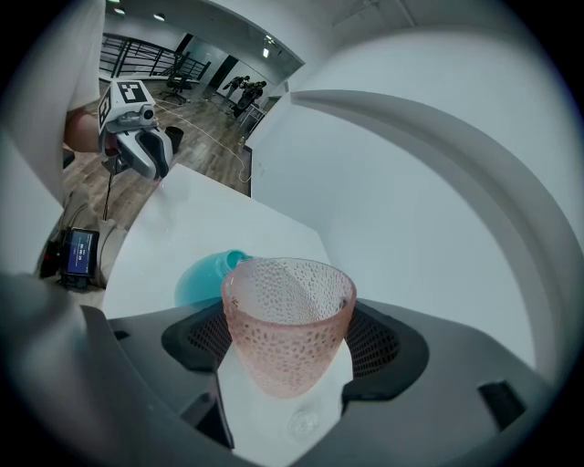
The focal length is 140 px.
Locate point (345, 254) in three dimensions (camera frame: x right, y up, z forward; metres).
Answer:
(0.235, -0.097, 0.570)

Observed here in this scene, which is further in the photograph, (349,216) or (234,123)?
(234,123)

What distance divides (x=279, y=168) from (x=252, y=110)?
11.325 ft

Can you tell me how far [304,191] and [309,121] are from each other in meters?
0.990

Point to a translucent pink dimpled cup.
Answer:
(286, 319)

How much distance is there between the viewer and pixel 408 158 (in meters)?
0.458

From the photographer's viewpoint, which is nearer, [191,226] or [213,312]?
[213,312]

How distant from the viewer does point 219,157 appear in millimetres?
1727

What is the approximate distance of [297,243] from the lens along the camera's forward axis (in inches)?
18.16

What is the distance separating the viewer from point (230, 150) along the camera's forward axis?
6.799ft

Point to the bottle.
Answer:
(205, 273)

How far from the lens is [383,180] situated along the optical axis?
53.0 centimetres

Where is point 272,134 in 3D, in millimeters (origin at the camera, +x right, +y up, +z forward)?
(-319, 1679, 2062)

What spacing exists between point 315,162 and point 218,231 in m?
0.900

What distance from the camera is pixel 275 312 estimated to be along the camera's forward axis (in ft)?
0.354

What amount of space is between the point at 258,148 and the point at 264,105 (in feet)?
7.876

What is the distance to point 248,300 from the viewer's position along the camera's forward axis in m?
0.098

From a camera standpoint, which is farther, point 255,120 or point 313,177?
point 255,120

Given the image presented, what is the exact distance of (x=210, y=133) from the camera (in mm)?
1921
